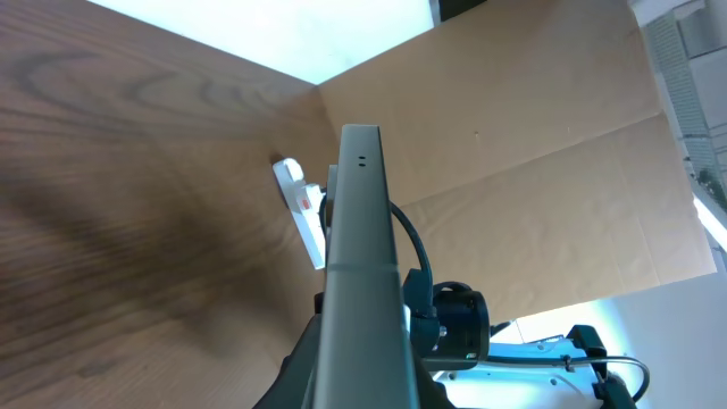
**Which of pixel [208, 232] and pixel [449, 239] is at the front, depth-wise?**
pixel [208, 232]

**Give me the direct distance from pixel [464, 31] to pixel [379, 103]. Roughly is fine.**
279 millimeters

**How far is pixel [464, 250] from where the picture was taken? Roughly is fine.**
1024 millimeters

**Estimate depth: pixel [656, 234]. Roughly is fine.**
887 millimeters

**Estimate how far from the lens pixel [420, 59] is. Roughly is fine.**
969 millimeters

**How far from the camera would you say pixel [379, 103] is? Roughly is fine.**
1024 millimeters

